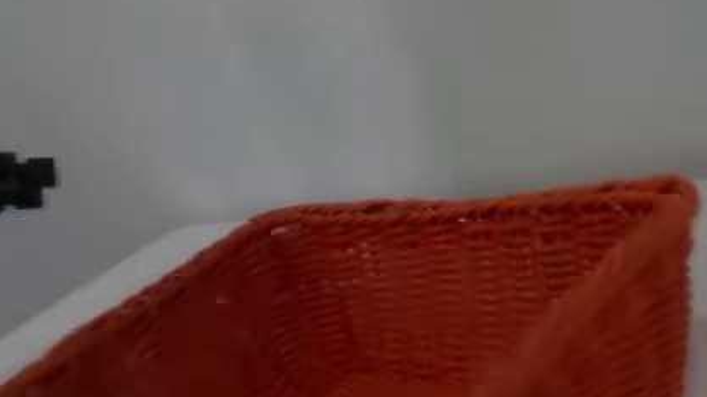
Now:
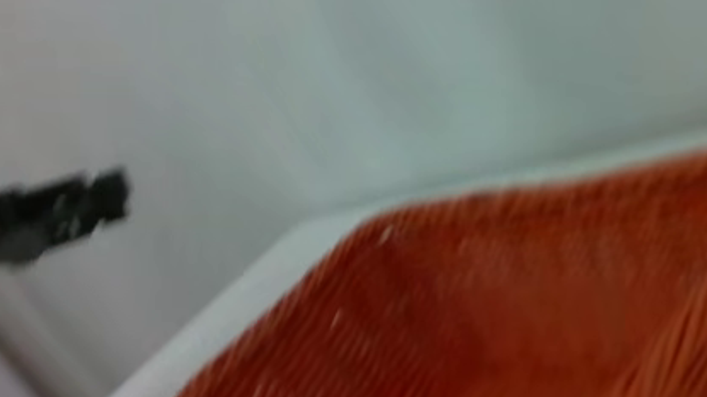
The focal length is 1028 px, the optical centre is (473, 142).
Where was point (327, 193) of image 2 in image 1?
[211, 198]
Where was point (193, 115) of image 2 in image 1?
[86, 100]
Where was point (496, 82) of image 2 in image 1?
[400, 112]
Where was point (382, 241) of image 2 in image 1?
[277, 234]
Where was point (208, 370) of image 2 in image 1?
[87, 330]
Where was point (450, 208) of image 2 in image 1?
[346, 212]
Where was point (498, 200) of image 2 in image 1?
[394, 210]
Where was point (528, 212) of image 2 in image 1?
[425, 221]
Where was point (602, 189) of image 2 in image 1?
[497, 207]
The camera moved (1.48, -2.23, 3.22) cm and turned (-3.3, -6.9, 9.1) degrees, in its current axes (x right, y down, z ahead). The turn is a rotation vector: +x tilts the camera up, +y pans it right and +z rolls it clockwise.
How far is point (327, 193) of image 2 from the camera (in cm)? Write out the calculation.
In image 1: (211, 198)
Lens distortion: small
With the camera's turn undone = (211, 198) rotated by (3.3, 6.9, -9.1) degrees = (347, 168)
Parallax in y = 168 - 193 = -25 px
Pixels from centre = 168 - 142 = 26 px
Depth = (focal length · move down - pixels from centre · move ahead) / parallax = (1028 · (-2.23) - 26 · 3.22) / (-25) = (-2292.44 - 83.72) / (-25) = -2376.16 / (-25) = 95.0 cm
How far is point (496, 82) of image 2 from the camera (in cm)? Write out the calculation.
In image 1: (400, 112)
Lens distortion: small
With the camera's turn undone = (400, 112) rotated by (3.3, 6.9, -9.1) degrees = (515, 55)
Parallax in y = 55 - 82 = -27 px
Pixels from centre = 55 - 142 = -87 px
Depth = (focal length · move down - pixels from centre · move ahead) / parallax = (1028 · (-2.23) - (-87) · 3.22) / (-27) = (-2292.44 - (-280.14)) / (-27) = -2012.3 / (-27) = 74.5 cm
